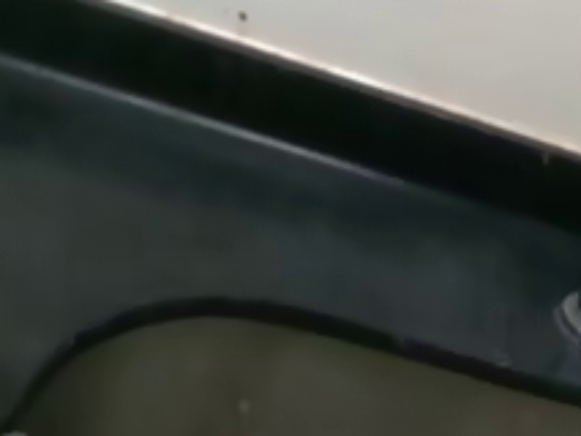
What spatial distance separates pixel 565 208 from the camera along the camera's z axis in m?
0.475

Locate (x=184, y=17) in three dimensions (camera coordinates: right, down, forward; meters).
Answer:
(-0.052, -0.104, 0.484)

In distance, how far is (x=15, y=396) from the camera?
0.316m

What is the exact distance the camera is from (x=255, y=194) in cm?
44.7

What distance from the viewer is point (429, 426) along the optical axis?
38.9 cm

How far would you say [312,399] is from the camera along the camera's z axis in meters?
0.392

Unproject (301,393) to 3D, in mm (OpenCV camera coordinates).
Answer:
(7, 75, 391)

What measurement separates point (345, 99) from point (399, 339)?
0.148 metres

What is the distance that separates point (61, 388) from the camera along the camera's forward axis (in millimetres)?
337

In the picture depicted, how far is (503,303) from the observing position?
0.414 m

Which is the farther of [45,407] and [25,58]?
[25,58]

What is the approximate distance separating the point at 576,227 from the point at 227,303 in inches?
8.25

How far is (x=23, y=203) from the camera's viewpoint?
1.332ft

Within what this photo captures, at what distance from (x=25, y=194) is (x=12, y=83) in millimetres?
101

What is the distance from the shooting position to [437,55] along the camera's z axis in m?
0.467

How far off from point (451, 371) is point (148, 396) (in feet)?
0.400

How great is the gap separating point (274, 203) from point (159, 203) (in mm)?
54

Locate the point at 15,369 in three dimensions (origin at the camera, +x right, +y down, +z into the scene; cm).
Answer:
(-8.8, 5.0, 32.5)
